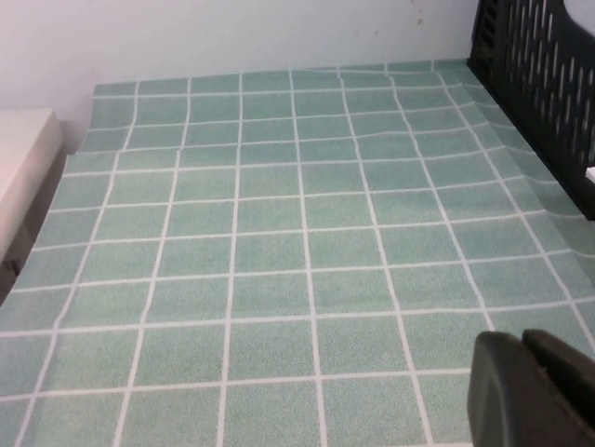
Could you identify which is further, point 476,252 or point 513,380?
point 476,252

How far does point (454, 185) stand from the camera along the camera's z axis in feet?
1.359

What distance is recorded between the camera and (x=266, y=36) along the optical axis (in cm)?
54.7

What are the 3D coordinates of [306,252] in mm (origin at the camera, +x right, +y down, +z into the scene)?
(4, 15, 360)

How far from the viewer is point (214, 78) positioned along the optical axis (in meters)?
0.560

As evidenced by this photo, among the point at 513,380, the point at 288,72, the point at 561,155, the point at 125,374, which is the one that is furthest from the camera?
the point at 288,72

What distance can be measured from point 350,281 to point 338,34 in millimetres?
308

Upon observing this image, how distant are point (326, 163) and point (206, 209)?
0.344 ft

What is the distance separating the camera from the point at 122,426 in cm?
26.7

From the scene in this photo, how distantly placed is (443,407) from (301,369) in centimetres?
7.2

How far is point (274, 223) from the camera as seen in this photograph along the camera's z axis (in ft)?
1.262

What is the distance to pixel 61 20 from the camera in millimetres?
514

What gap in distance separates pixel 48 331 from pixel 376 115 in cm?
32.0

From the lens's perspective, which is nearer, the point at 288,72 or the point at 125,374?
the point at 125,374

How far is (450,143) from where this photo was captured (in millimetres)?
461

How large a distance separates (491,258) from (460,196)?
67mm

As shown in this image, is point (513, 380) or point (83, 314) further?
point (83, 314)

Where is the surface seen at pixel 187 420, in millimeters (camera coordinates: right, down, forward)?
(-53, 91, 269)

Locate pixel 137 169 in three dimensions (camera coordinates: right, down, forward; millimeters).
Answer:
(-126, -46, 440)

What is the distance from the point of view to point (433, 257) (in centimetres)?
35.5

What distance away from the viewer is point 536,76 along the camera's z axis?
0.442m

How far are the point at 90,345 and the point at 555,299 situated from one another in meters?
0.259

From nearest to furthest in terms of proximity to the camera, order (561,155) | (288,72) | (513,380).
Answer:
(513,380) → (561,155) → (288,72)
